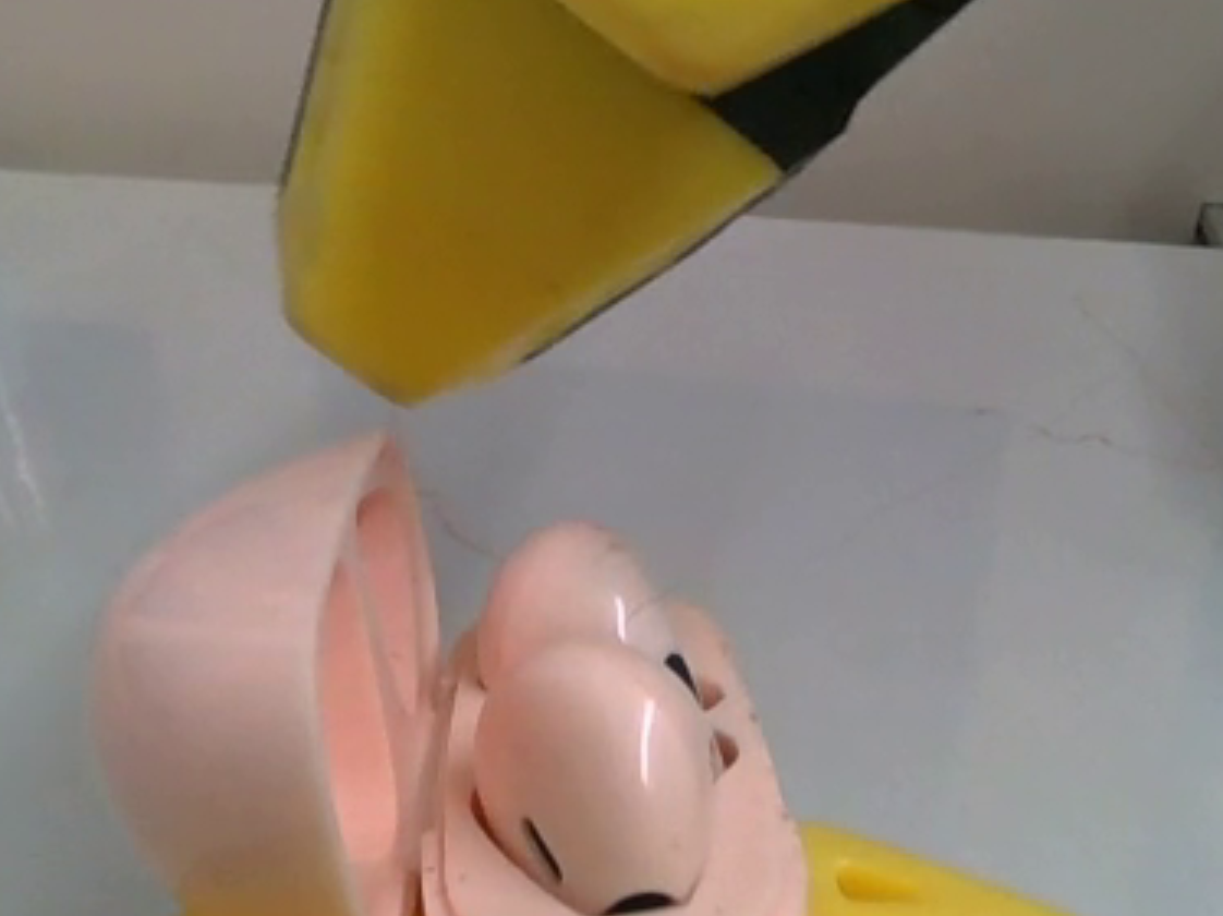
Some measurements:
**What is the distance between the camera and the pale pink rounded charging case?
Options: 12.5 centimetres | 1.5 centimetres | 3.0 centimetres | 6.1 centimetres**
6.1 centimetres

**How much jaw opening does the tiny pale pink stemmed earbud @ 593,747 require?**
1.3 centimetres.

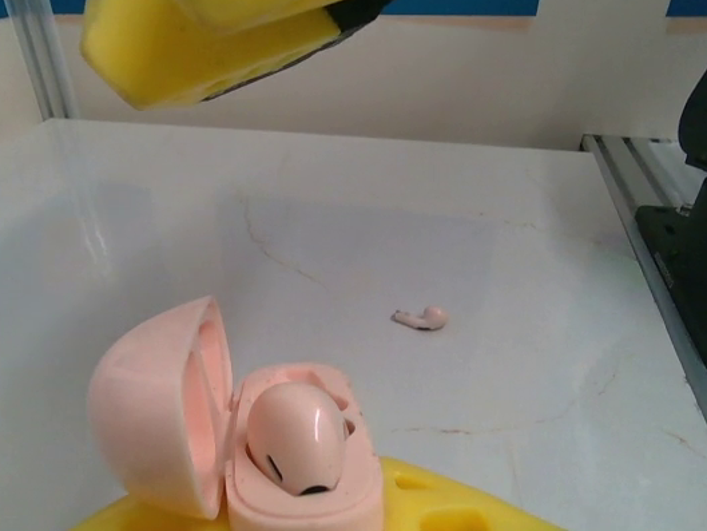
**What is the distance between the camera and the tiny pale pink stemmed earbud @ 296,423?
Options: 3.3 centimetres | 1.6 centimetres | 7.0 centimetres | 0.7 centimetres**
7.0 centimetres

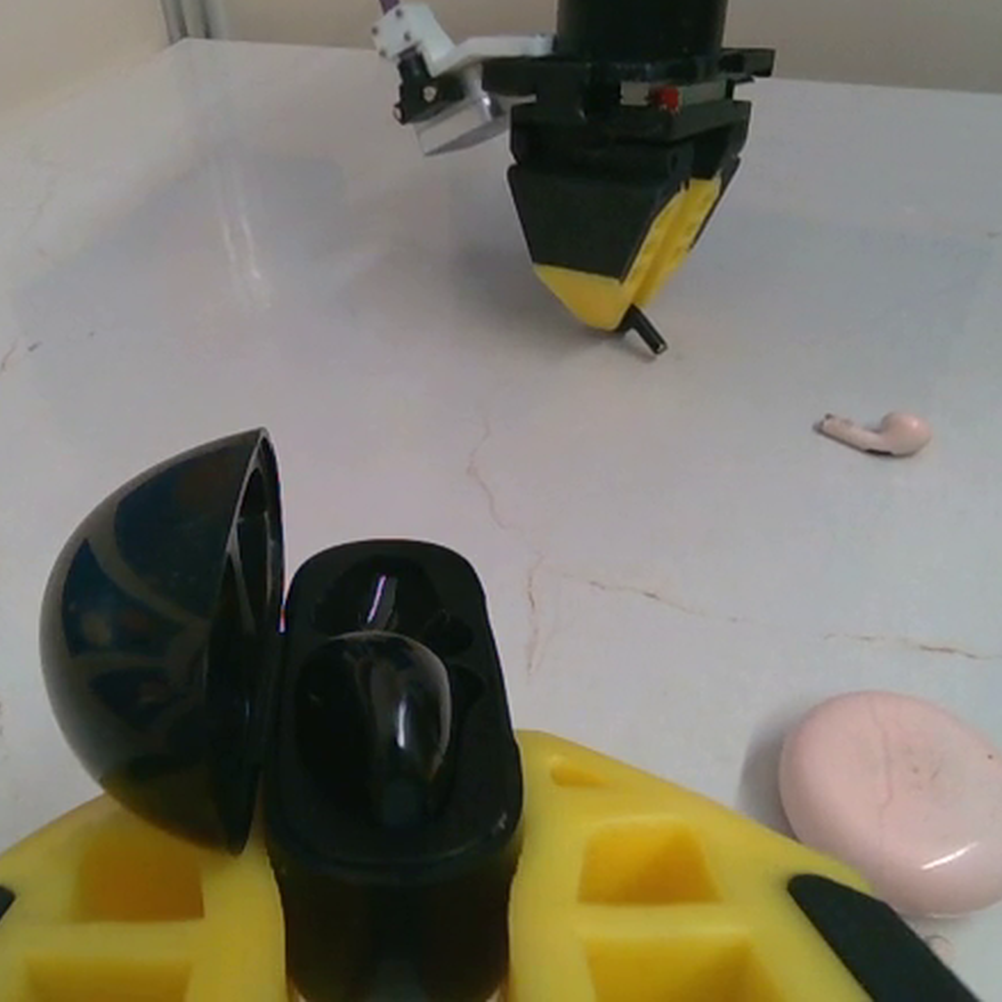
**What is the distance between the camera and the glossy black rounded charging case?
Options: 6.9 centimetres | 12.1 centimetres**
6.9 centimetres

